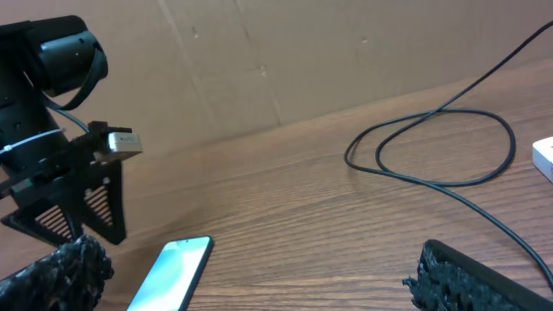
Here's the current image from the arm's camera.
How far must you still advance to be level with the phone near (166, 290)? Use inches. 7.1 inches.
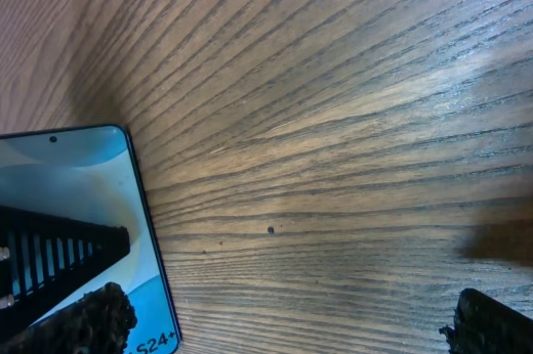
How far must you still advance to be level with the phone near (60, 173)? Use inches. 3.6 inches.
